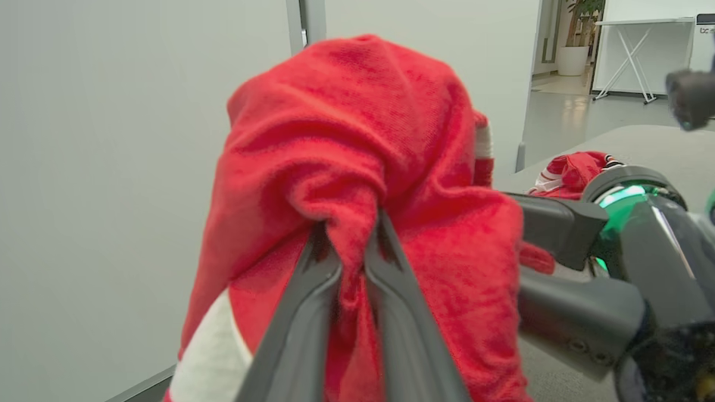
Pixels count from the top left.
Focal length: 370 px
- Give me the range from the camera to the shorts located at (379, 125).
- approx. 9.0 cm
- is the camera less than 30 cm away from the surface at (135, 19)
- no
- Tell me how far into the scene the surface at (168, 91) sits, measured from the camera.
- approx. 55.9 cm
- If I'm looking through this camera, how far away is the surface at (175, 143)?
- approx. 58.6 cm
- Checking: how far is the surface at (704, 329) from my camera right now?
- approx. 8.8 cm
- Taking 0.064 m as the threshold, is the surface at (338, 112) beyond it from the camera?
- yes
